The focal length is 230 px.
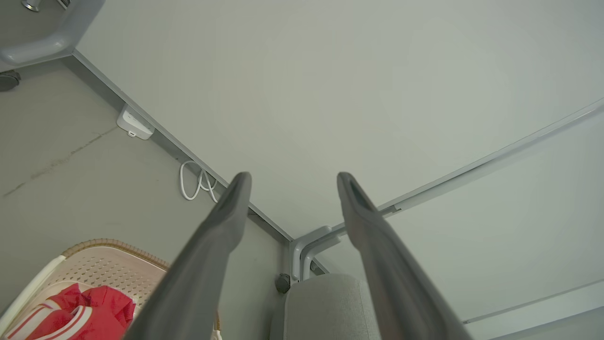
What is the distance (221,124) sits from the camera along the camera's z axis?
26.00 inches

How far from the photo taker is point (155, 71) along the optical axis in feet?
1.893

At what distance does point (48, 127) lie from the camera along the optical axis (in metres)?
0.485

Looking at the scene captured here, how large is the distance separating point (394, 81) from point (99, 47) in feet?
2.442

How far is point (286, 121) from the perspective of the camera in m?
0.654

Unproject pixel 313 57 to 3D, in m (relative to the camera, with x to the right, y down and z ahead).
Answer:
(0.027, -0.256, 0.561)

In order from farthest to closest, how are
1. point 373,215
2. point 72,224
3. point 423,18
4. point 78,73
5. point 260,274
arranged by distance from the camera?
1. point 260,274
2. point 78,73
3. point 423,18
4. point 72,224
5. point 373,215

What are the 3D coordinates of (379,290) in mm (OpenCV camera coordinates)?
(21, 35, 62)

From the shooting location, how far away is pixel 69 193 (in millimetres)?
461

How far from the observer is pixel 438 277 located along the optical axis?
1072 millimetres

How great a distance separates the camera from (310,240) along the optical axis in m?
0.941

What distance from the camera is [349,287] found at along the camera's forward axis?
0.617 m

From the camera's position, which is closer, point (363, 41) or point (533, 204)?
point (363, 41)

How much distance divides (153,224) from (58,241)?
0.192m

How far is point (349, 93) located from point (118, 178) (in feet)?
2.067

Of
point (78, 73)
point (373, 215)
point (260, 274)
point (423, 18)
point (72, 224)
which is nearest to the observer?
point (373, 215)

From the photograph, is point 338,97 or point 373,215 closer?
point 373,215

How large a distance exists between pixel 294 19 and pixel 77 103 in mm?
588

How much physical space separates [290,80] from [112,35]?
0.441 metres

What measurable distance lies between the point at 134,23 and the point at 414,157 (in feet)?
2.729

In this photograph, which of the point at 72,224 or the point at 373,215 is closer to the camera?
the point at 373,215

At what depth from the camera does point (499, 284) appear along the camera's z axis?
3.609 ft

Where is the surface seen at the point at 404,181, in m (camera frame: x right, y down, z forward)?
(0.345, 0.063, 0.776)
